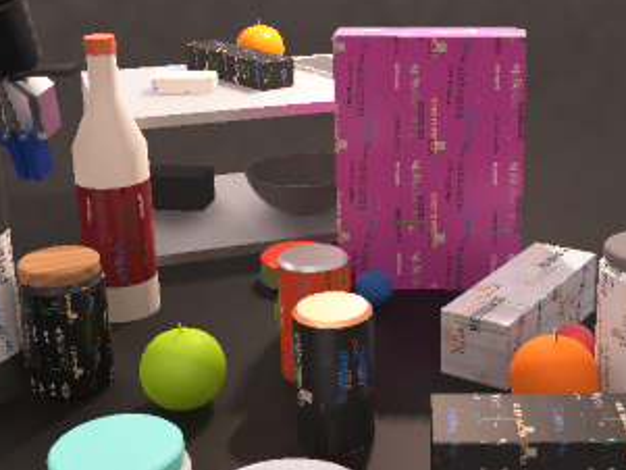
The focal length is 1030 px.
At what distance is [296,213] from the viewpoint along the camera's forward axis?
138.5cm

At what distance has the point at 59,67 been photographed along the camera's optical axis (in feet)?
2.53

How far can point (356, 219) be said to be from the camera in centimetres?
116.4

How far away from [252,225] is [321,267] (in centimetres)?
44.5

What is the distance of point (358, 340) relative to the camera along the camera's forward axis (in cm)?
83.2

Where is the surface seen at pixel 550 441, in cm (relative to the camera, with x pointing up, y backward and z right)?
(-14.9, -73.9, 17.2)

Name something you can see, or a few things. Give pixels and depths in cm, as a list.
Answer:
- box (184, 82): 132.6 cm
- jar (65, 323): 94.5 cm

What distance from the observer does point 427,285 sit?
117.9cm

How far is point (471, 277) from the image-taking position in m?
1.17

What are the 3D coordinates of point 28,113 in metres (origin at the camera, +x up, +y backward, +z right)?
(0.093, -0.805, -0.215)

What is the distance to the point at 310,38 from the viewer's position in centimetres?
287.3

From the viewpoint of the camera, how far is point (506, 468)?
2.455ft
